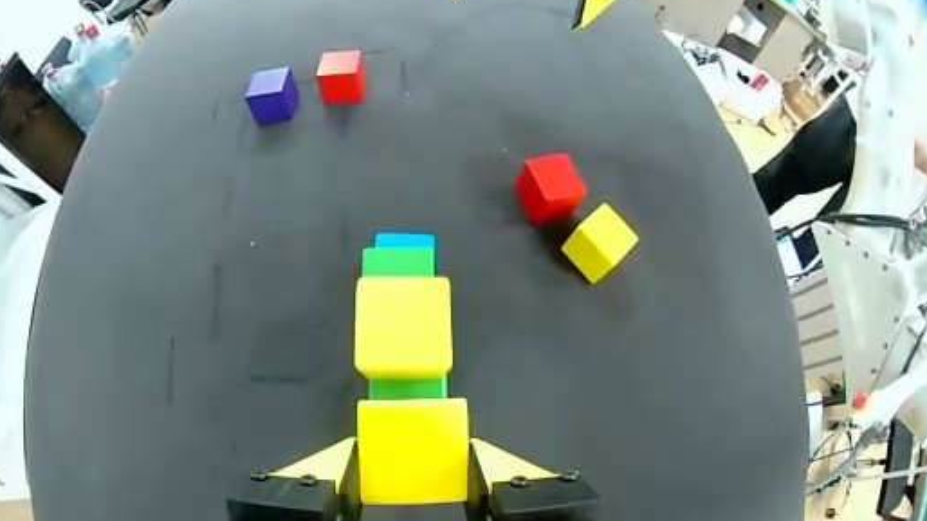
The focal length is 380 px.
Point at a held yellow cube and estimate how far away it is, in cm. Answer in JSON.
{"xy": [412, 446], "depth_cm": 9.9}
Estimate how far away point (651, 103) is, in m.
0.270
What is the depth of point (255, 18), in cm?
31.2
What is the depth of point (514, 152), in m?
0.249
